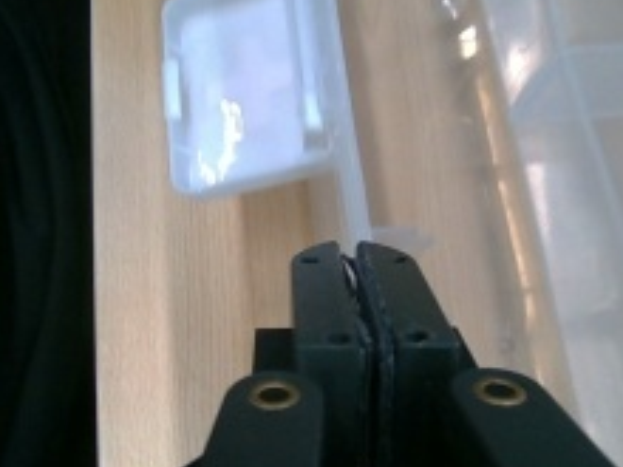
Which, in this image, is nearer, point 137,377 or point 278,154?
point 278,154

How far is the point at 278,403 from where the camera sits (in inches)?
2.65

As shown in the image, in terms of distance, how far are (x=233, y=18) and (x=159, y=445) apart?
0.149 metres

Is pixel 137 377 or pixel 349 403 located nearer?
pixel 349 403

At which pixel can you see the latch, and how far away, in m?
[242,86], 0.188 m

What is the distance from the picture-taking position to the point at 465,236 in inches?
10.05

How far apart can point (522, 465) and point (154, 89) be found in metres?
0.239

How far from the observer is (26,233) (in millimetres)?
240

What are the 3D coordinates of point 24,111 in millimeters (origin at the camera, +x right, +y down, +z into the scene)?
(-125, -53, 265)

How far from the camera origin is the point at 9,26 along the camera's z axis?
0.284 meters

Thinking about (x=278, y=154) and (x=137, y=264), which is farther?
(x=137, y=264)

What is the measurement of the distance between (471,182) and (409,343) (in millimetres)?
200

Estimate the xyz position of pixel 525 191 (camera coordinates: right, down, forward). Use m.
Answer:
(0.090, -0.018, 0.264)

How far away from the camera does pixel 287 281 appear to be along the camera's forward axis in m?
0.242

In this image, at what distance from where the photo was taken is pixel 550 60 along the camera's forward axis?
282mm

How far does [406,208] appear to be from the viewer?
0.257 meters

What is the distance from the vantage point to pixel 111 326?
0.230 meters

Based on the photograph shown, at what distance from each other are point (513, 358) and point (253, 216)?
0.117m
